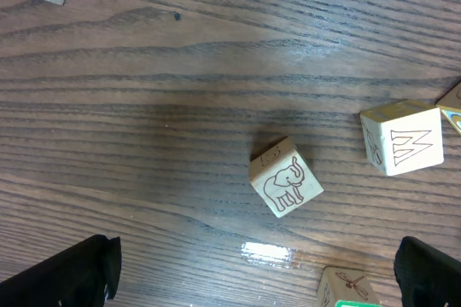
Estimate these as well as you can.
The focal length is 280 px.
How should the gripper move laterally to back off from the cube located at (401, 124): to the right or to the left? left
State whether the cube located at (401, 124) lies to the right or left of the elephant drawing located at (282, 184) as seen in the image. right
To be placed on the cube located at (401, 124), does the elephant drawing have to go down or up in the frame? up
